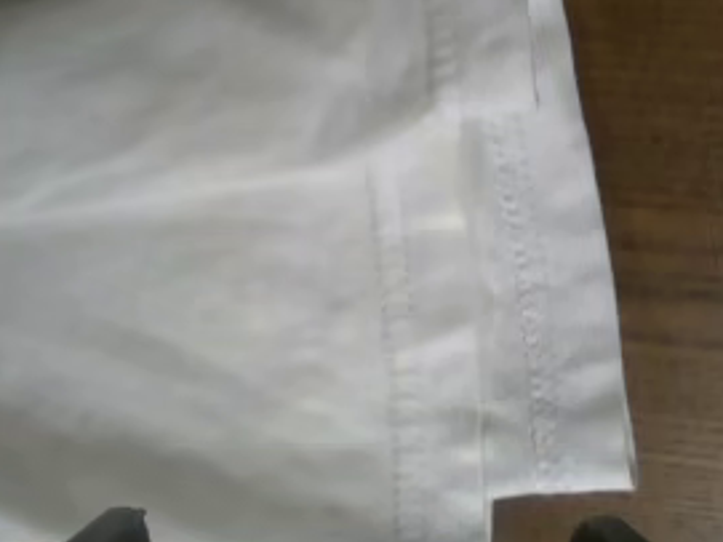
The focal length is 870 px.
The distance separating the surface at (537, 190) and the surface at (438, 1) is roughly 0.044 m.
The distance separating the surface at (665, 540) and the surface at (372, 289) is roughly 0.086 m.
The distance separating the surface at (236, 447) and the surface at (36, 70) is roughly 0.102 m.
The range from the camera to the surface at (438, 1) is 0.175 m.
The camera's distance to the surface at (665, 540) comes out to 0.195 m.
From the lens, the surface at (372, 289) is about 0.195 m away.
